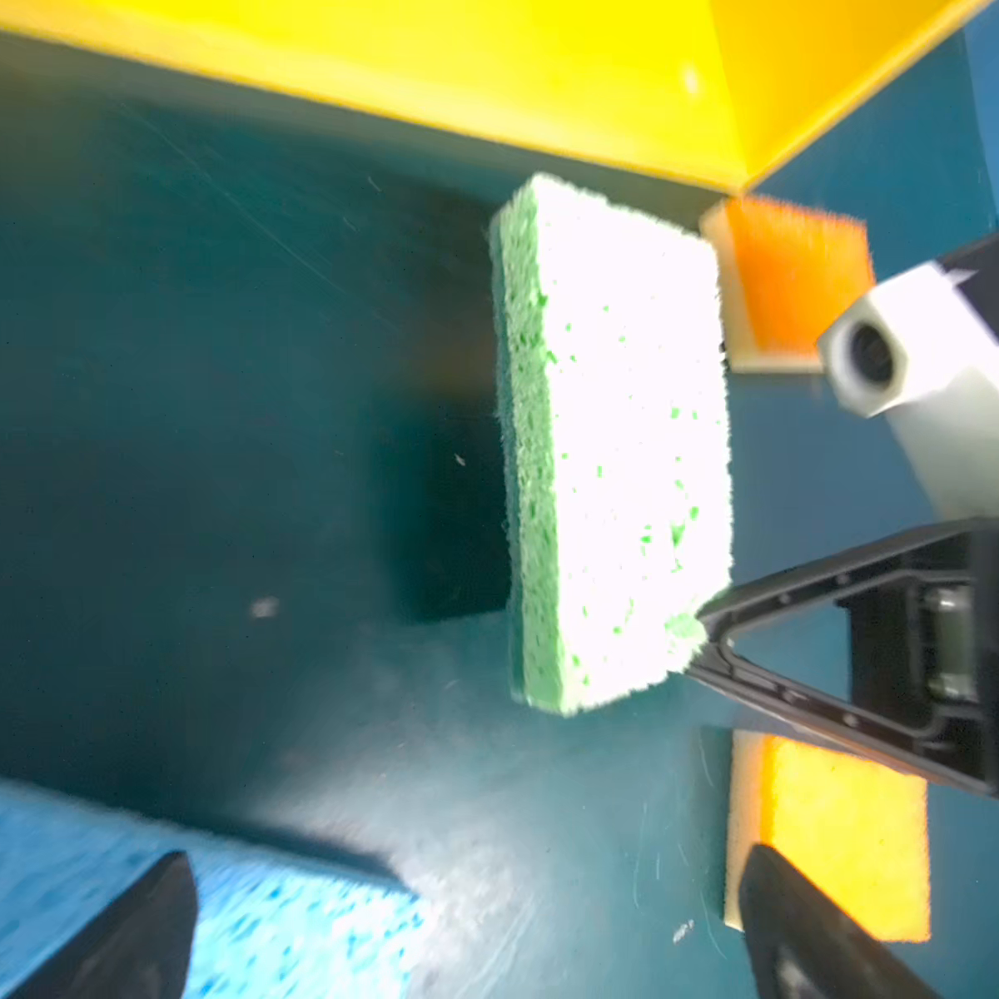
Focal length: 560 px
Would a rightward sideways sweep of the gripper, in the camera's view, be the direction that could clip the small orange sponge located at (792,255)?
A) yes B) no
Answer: A)
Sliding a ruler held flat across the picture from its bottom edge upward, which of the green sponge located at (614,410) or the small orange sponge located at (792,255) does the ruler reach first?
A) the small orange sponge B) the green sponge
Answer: B)
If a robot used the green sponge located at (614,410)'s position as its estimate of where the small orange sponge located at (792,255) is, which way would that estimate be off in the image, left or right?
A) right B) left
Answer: B)
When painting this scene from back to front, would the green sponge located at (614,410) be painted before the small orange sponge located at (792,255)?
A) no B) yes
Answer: A)
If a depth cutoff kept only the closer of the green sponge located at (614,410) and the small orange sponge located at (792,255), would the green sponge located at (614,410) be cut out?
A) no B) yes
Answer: A)
